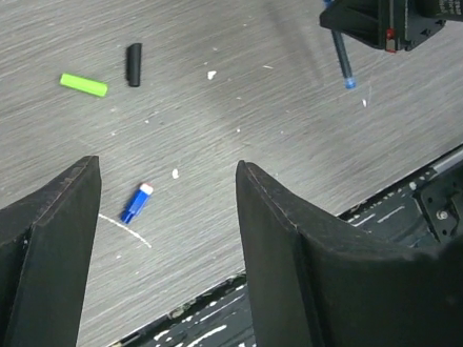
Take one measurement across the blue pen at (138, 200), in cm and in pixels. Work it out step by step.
Actual size ≈ 4.1 cm
Edges: (124, 223), (149, 185)
Apparent size = √((149 - 124)² + (223 - 185)²) = 45 px
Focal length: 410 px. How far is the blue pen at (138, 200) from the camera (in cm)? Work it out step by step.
Distance from the camera = focal length × actual size / apparent size = 410 × 4.1 / 45 = 37.4 cm
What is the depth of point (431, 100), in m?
0.49
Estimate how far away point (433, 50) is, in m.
0.50
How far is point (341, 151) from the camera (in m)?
0.45
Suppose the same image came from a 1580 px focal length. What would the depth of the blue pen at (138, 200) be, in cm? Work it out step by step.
Distance from the camera = focal length × actual size / apparent size = 1580 × 4.1 / 45 = 144.0 cm
